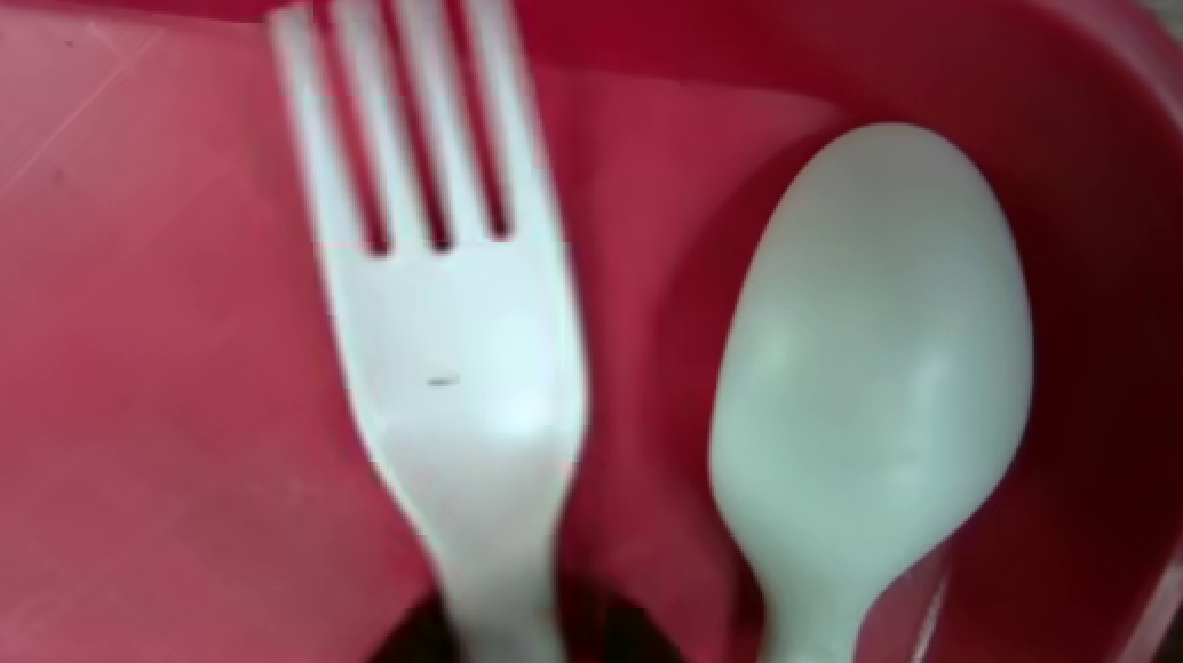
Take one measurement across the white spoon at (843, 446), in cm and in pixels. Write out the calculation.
Real span ≈ 3.0 cm
Endpoints: (712, 411), (993, 486)
Span in pixels = √((993 - 712)² + (486 - 411)²) = 291 px
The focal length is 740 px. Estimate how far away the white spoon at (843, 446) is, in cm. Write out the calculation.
Depth = focal length · real span / span in pixels = 740 · 3.0 / 291 = 7.6 cm
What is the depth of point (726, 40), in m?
0.067
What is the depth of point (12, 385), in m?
0.085
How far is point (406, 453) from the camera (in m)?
0.080
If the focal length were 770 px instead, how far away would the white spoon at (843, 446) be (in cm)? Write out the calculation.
Depth = focal length · real span / span in pixels = 770 · 3.0 / 291 = 7.9 cm
